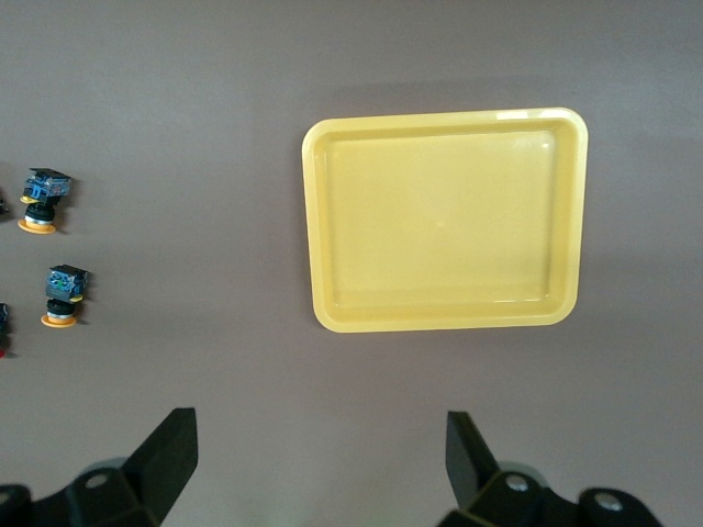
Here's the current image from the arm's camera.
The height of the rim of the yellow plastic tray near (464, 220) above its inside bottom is 3 centimetres.
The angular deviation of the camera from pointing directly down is 13 degrees.
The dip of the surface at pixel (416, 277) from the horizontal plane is 0 degrees.
